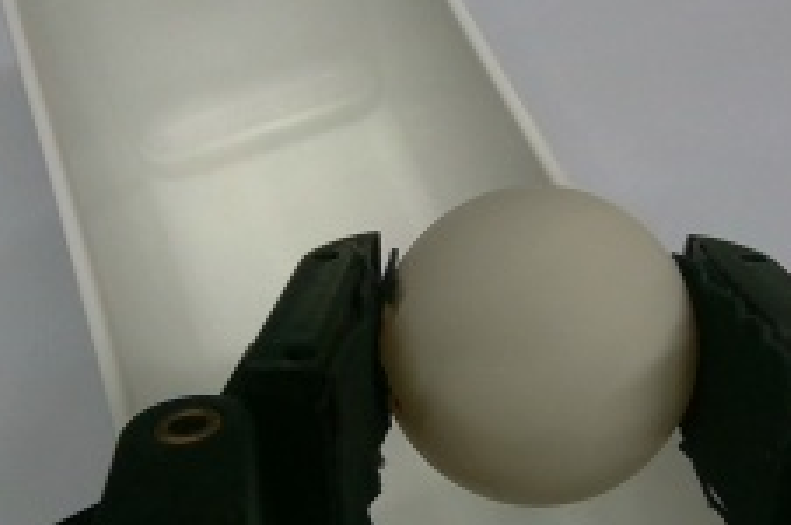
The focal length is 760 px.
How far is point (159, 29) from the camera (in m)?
0.238
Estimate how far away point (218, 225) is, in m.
0.254
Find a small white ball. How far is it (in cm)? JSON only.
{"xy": [537, 337], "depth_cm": 8.3}
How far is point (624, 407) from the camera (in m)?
0.083
